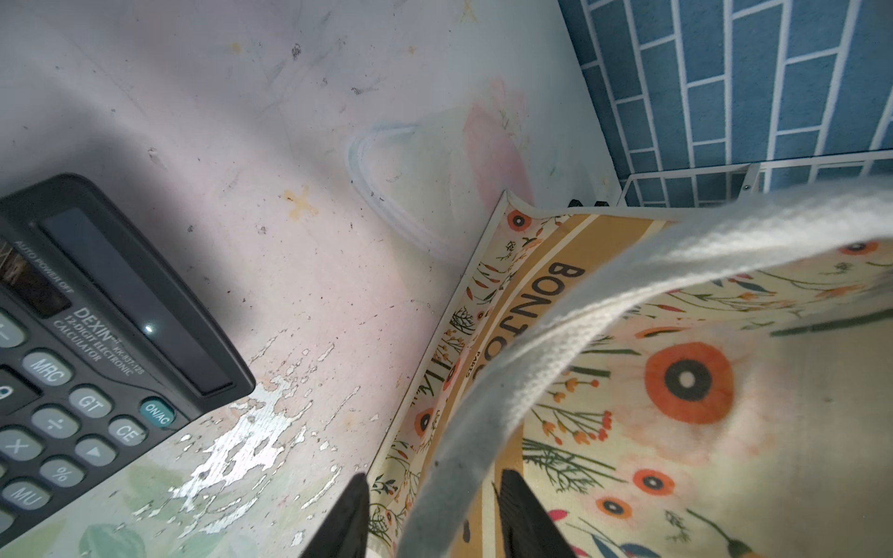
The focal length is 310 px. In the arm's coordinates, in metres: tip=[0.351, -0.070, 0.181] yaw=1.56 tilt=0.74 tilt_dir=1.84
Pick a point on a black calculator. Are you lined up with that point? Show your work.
Black calculator: at (119, 359)
Where the gripper would land if lowered straight down: (432, 484)
Gap right in the image ≈ -0.071 m
Gap up in the image ≈ 0.010 m
Image right, in the arm's axes = (cos(yaw), sin(yaw)) = (cos(1.56), sin(1.56)) = (0.011, 1.000)
Image up, in the arm's axes = (-sin(yaw), cos(yaw)) = (-1.000, 0.011)
Move = gap right × image right + gap up × image up = -0.071 × (0.011, 1.000) + 0.010 × (-1.000, 0.011) = (-0.011, -0.071) m
Goal = tip + move = (0.351, -0.070) + (-0.011, -0.071) = (0.340, -0.141) m
Length of the move = √((-0.011)² + (-0.071)²) = 0.072 m
Lined up (within 0.02 m)? 0.072 ≥ 0.02, so no
